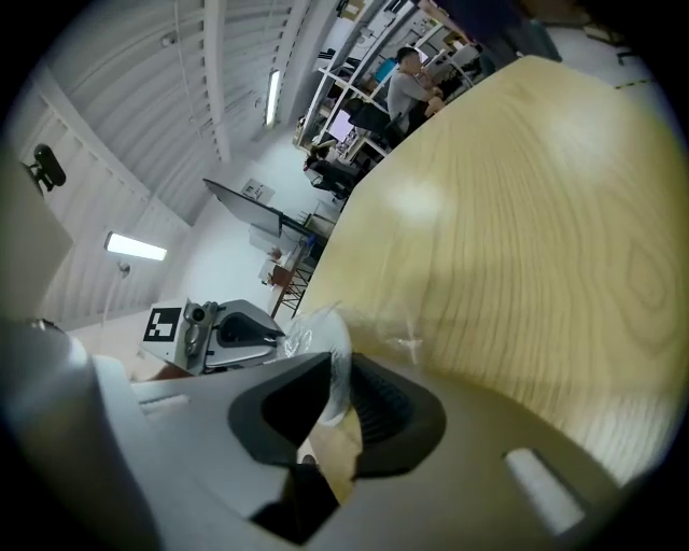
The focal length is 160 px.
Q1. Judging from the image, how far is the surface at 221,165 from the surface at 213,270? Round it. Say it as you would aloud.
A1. two hundred sixteen centimetres

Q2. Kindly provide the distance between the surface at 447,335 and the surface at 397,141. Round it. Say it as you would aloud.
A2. two hundred two centimetres

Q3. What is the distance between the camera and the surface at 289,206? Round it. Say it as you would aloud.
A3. three hundred four centimetres

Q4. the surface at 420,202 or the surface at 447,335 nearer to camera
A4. the surface at 447,335

